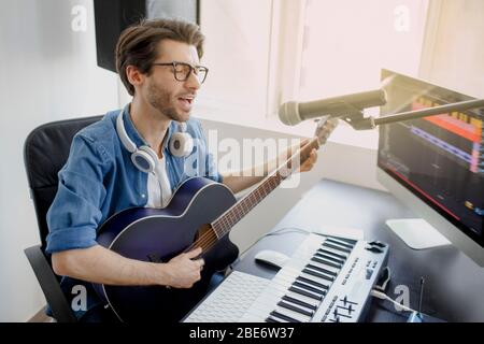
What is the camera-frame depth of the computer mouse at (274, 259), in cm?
134.2
